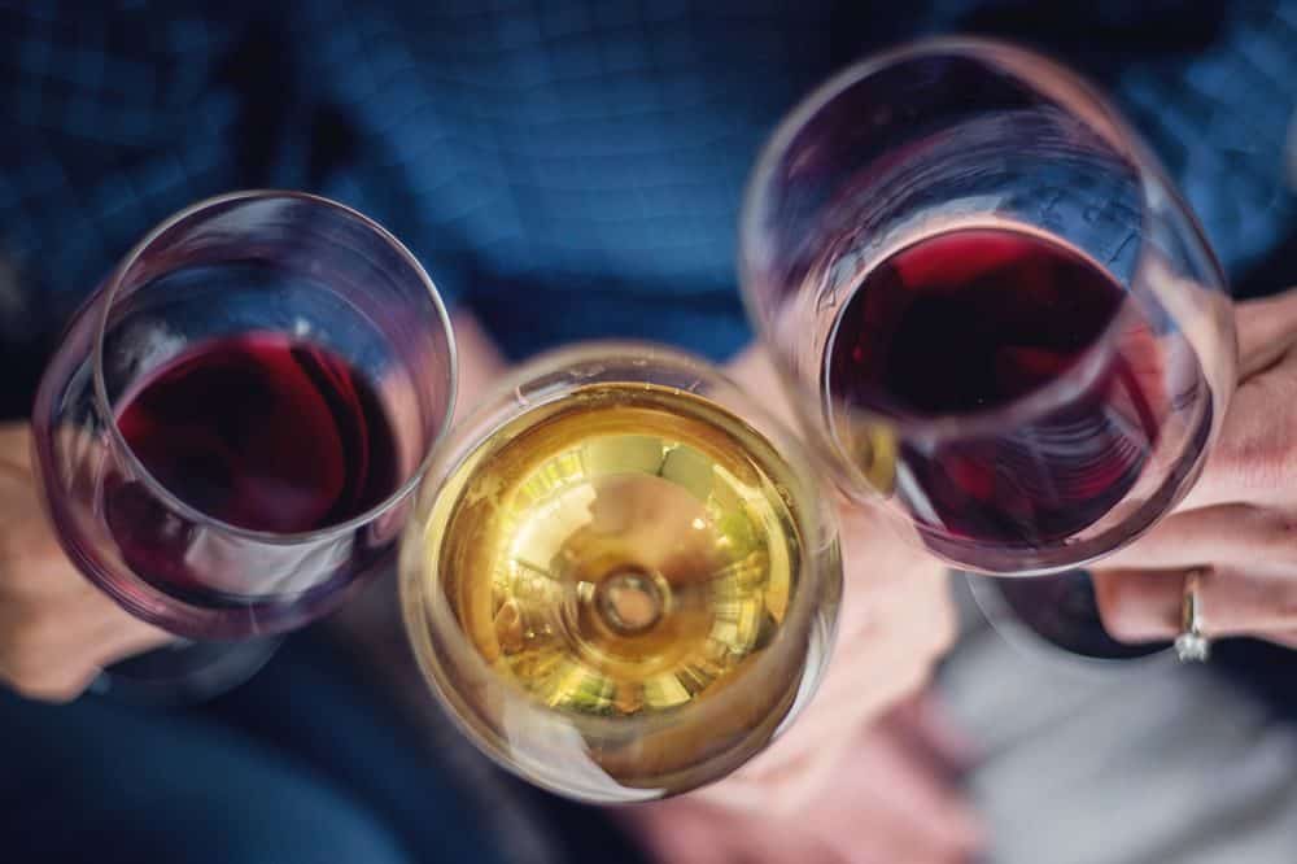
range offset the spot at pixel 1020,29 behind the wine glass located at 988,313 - 75mm
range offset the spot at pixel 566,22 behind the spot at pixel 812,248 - 73mm
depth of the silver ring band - 380mm
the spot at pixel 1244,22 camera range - 401mm
